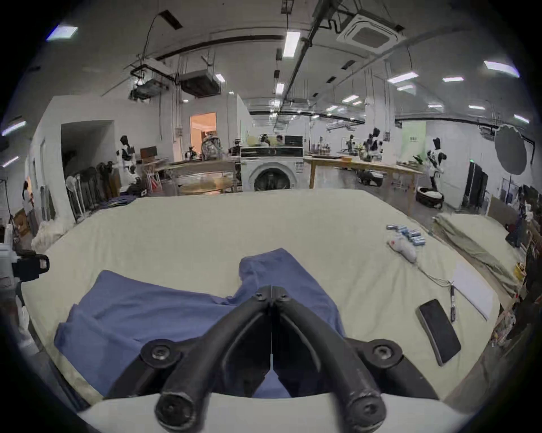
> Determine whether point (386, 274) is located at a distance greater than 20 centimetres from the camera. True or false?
True.
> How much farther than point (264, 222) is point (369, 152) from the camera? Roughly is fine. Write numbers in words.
Two hundred ninety-four centimetres.
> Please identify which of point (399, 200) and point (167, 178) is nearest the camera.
Point (399, 200).
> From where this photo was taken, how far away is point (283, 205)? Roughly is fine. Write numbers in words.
Seventy-seven centimetres.
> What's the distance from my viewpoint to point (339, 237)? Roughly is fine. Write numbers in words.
Fifty-one centimetres.
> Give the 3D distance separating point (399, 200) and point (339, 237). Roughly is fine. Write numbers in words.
Three hundred thirty centimetres.
